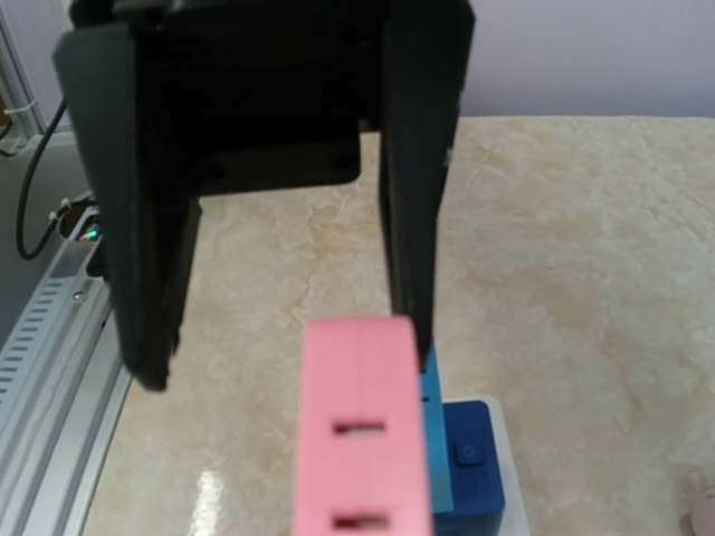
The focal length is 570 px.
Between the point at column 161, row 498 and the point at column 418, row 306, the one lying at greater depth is the point at column 161, row 498.
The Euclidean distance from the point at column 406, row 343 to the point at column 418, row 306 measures 2.3 centimetres.
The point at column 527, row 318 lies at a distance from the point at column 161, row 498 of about 29.0 centimetres.
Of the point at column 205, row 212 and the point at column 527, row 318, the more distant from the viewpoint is the point at column 205, row 212.
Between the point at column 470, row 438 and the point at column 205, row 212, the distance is 38.6 centimetres.
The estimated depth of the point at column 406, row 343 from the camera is 8.4 centimetres.
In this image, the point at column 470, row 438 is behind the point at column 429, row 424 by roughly 5.5 centimetres.
